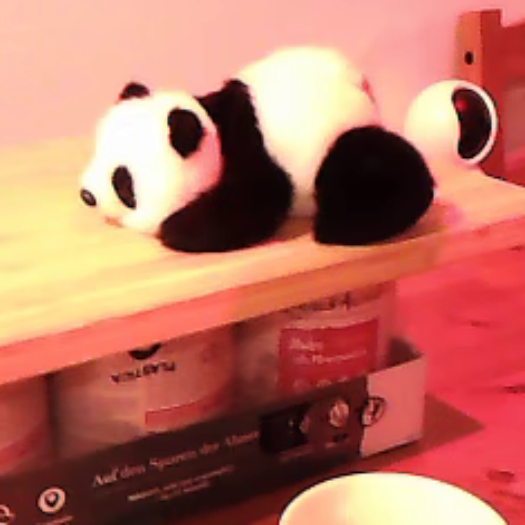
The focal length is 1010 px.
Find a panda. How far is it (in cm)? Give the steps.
Pixel: (211, 173)
Edges: (93, 157), (407, 142)
Span in the image = sqrt((407 - 93)^2 + (157 - 142)^2) = 314 px
Physical span: about 15.4 cm
Distance from the camera = focal length * physical span / span in the image = 1010 * 15.4 / 314 = 49.5 cm
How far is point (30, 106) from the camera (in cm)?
77.9
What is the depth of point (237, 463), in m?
0.529
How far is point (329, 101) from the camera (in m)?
0.488
